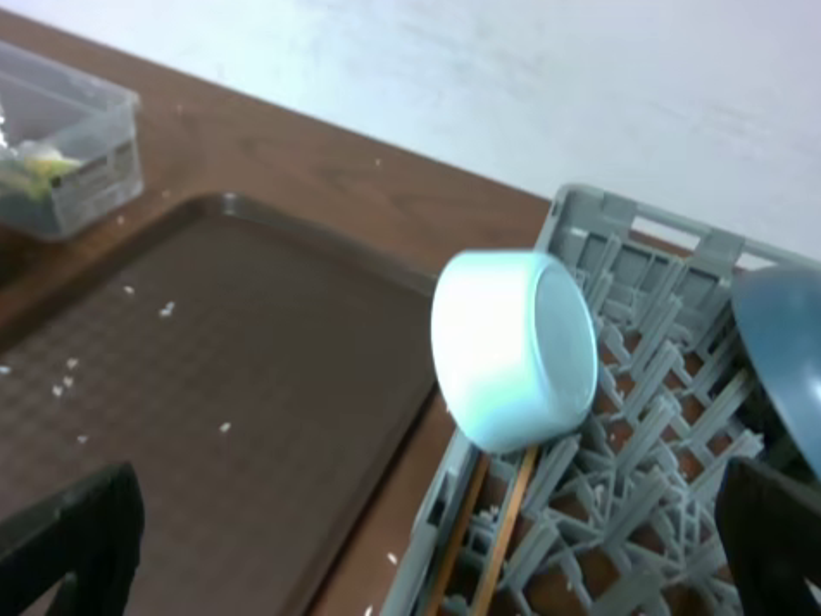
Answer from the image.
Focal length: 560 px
From the end effector fingertips to the small white cup it is 18.3 centimeters.
